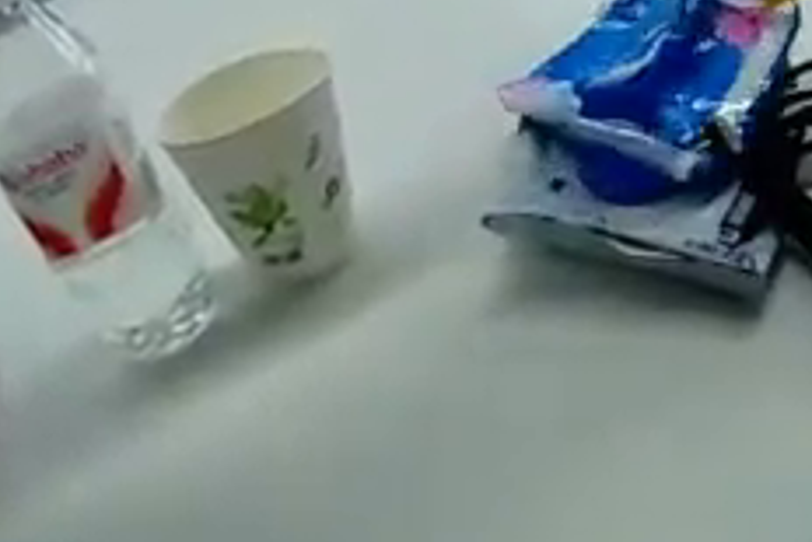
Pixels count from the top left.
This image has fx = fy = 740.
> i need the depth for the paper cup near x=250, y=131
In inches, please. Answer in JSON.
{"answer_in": 9.7}
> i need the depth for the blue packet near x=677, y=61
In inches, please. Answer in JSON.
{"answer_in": 12.0}
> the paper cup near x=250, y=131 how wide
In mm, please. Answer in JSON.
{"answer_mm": 59}
